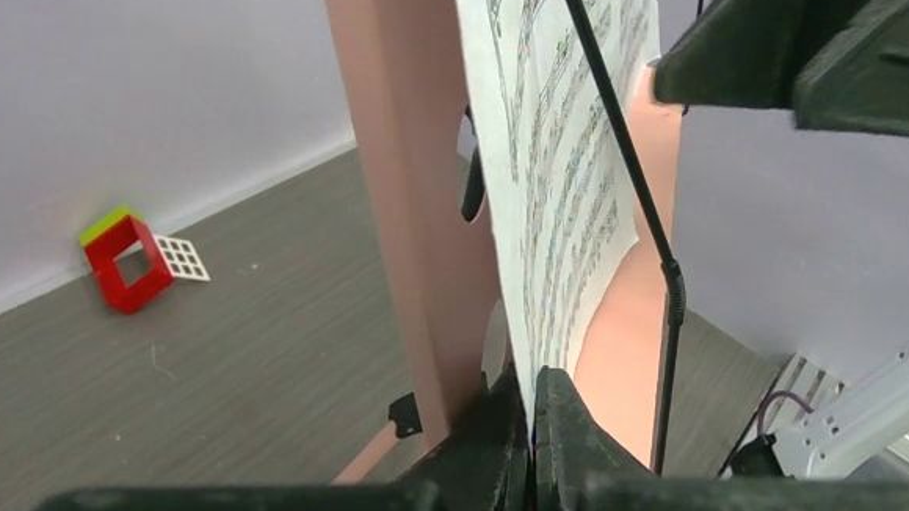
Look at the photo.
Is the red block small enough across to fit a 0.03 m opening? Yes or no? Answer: No
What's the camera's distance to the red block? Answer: About 0.733 m.
